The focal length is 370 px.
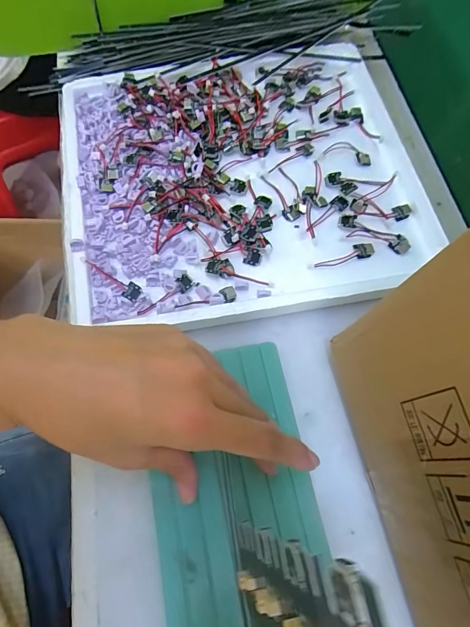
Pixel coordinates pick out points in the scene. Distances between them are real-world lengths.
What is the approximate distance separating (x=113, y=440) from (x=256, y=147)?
26.2cm

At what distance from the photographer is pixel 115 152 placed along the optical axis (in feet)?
1.00

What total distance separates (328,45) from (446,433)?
358 millimetres

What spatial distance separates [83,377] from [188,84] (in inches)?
11.38

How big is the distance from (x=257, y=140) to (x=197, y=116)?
5.5cm

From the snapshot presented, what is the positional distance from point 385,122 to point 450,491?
0.29 metres

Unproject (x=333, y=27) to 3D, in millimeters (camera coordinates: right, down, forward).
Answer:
(89, -264, 372)

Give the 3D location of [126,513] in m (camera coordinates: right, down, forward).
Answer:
(-0.068, 0.125, 0.218)

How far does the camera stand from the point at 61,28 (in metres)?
0.38

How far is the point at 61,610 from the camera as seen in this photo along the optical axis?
0.31m

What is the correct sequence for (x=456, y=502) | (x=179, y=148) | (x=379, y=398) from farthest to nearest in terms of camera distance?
(x=179, y=148)
(x=379, y=398)
(x=456, y=502)

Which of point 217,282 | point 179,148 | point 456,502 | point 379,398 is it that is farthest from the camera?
point 179,148

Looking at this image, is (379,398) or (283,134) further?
(283,134)

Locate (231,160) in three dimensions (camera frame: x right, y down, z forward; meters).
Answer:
(-0.005, -0.125, 0.316)

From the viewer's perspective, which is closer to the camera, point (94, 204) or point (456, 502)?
point (456, 502)

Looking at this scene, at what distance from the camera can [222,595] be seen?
198 millimetres

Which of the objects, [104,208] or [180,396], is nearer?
[180,396]

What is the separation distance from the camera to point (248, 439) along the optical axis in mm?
172

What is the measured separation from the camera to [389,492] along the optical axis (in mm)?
207

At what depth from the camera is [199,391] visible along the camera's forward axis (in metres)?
0.17

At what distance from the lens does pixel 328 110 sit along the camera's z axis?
1.129 ft

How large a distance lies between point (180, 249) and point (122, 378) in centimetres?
14.1

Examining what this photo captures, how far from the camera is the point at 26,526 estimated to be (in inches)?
12.64
